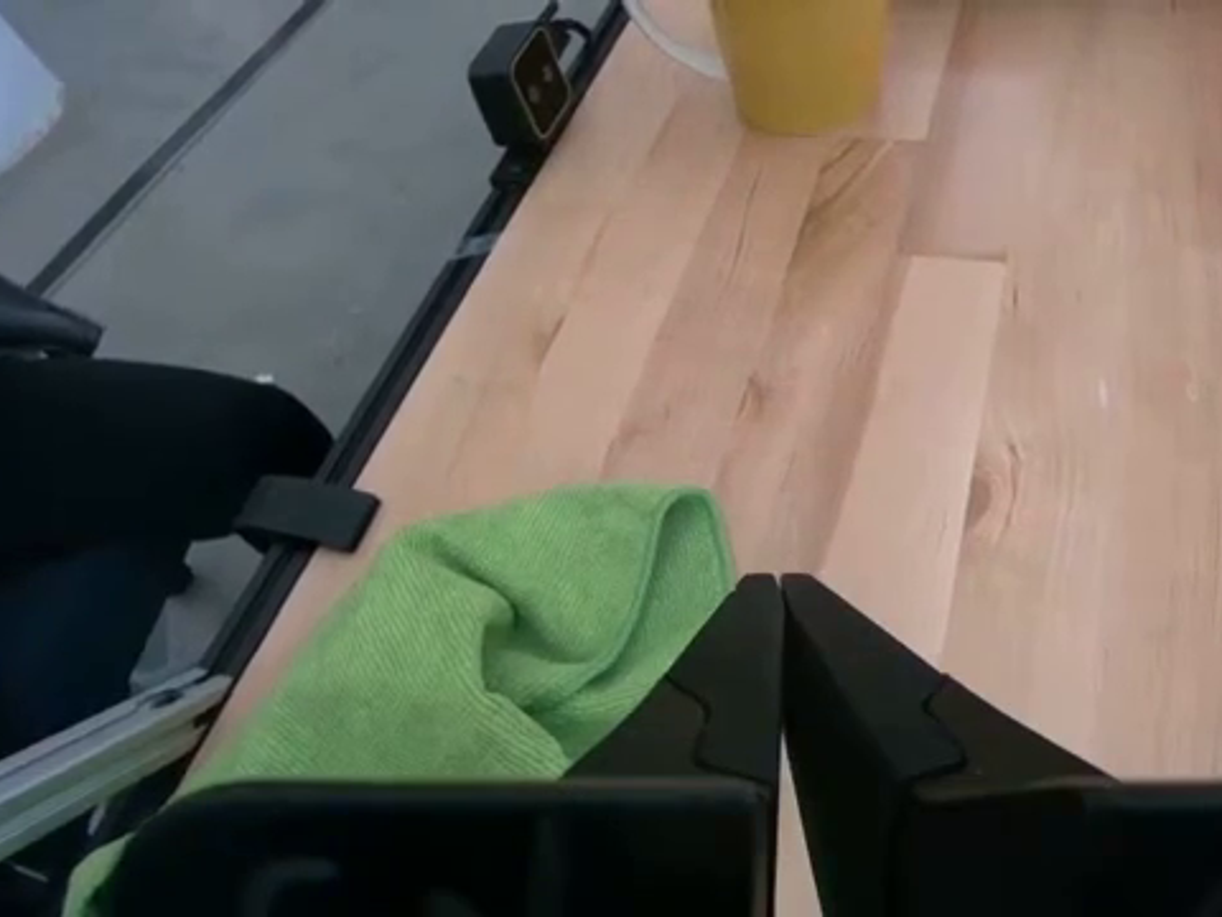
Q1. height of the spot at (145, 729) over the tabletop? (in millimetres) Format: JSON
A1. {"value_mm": 21}

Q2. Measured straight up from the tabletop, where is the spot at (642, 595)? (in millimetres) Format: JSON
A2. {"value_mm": 19}

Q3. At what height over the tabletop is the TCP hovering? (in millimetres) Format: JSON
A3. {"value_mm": 164}

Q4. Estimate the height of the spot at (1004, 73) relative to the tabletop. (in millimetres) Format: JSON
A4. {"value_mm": 0}

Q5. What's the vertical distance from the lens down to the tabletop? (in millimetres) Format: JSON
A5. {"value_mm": 266}

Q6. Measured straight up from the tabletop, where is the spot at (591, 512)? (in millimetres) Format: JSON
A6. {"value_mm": 19}

